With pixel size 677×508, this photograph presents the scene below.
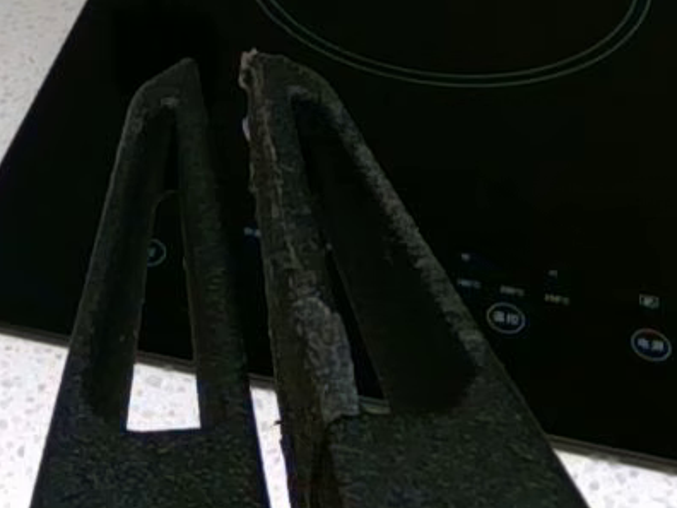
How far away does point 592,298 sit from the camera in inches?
15.87

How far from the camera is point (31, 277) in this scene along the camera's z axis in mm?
385

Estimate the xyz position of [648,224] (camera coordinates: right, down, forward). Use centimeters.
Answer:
(11.0, -1.2, 42.7)

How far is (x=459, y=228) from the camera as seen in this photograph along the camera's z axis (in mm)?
419

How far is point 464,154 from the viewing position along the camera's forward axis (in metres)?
0.444

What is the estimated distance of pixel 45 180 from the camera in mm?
417

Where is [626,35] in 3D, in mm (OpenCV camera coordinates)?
(123, -97, 499)

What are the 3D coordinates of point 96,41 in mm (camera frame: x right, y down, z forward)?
(-108, -94, 473)

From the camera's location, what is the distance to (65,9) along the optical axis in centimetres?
49.5

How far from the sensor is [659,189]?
0.440 m

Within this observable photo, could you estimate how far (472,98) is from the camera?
46.5cm

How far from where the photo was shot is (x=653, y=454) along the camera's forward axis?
365 mm
